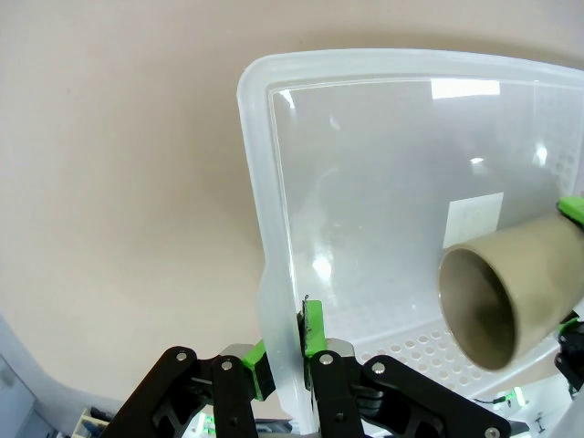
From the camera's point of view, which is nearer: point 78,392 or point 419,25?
point 419,25
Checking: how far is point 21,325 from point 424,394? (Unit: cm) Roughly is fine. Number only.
52
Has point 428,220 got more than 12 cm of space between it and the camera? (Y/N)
Y
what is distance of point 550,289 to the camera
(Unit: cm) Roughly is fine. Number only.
14
